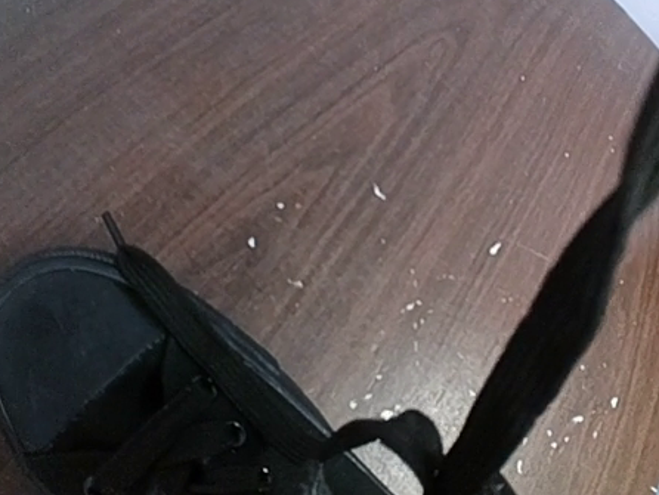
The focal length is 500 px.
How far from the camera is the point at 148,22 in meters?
0.222

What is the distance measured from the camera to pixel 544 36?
13.11 inches

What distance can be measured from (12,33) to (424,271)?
23.3cm

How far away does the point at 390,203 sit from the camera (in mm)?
235

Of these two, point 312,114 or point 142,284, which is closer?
point 142,284

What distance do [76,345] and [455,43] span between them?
0.891 feet

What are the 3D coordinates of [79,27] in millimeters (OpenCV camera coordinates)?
(-126, -105, 208)

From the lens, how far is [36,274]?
0.134 meters

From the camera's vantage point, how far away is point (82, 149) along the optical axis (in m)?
0.193

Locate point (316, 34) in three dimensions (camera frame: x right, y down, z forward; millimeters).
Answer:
(-9, -115, 254)

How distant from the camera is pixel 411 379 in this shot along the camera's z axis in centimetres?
21.0

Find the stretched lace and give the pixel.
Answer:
[603, 241]

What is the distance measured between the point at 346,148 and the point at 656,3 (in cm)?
44.2

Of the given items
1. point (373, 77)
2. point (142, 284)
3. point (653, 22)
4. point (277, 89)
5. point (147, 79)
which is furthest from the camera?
point (653, 22)

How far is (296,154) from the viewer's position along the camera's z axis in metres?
0.226

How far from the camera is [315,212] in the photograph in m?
0.220

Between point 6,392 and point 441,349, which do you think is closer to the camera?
point 6,392

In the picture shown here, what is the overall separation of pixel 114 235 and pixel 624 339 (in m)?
0.280
